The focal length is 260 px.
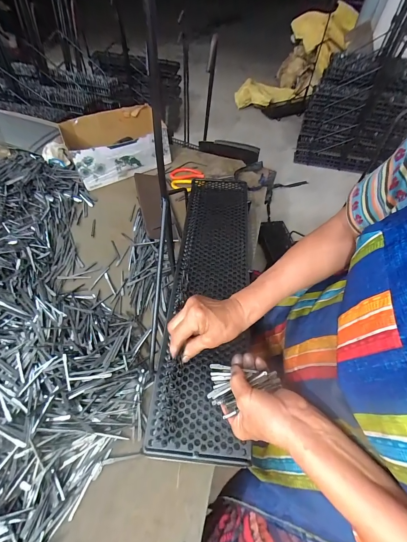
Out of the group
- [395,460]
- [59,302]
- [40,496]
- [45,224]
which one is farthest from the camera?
[45,224]

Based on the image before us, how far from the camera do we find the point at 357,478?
240 millimetres

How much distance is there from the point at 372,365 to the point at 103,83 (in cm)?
172.6

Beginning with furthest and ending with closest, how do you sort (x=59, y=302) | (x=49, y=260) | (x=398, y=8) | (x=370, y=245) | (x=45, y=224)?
(x=398, y=8) → (x=45, y=224) → (x=49, y=260) → (x=59, y=302) → (x=370, y=245)

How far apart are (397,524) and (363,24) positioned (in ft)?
5.944

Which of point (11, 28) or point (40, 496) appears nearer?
point (40, 496)

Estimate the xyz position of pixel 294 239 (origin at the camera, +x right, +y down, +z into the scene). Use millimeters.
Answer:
(450, -154, 1262)

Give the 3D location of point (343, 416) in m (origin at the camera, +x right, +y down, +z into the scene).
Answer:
(0.152, 0.159, 0.278)

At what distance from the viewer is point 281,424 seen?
272 mm

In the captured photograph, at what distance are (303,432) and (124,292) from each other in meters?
0.415

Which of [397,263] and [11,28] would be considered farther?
[11,28]

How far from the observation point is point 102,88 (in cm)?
135.4

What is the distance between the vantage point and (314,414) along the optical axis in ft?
0.918

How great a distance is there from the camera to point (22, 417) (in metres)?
0.393

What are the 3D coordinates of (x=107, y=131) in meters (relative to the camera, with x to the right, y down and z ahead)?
(-0.323, -0.468, 0.855)

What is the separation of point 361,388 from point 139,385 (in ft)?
1.079

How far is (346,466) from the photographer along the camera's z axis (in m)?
0.247

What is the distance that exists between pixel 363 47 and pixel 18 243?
180.1 cm

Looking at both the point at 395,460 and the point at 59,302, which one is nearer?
the point at 395,460

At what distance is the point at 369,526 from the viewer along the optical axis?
22.2 cm

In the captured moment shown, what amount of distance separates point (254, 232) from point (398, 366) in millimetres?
471

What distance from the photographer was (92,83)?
133.4cm

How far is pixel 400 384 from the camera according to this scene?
8.03 inches
